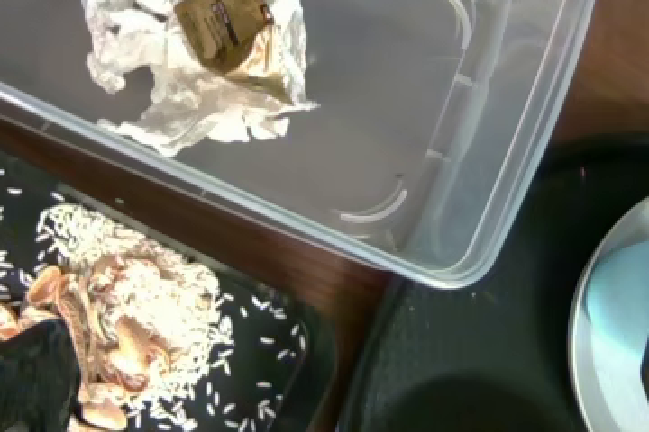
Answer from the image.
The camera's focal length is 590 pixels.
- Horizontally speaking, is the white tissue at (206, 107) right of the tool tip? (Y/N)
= N
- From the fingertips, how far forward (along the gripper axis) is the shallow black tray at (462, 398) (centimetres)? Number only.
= 14.6
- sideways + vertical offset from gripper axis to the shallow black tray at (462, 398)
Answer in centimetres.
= 5.1 right and 18.5 down
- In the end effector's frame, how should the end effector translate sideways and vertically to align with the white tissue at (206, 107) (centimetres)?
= 7.1 left and 2.9 down
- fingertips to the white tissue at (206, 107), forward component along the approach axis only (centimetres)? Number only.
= 17.2
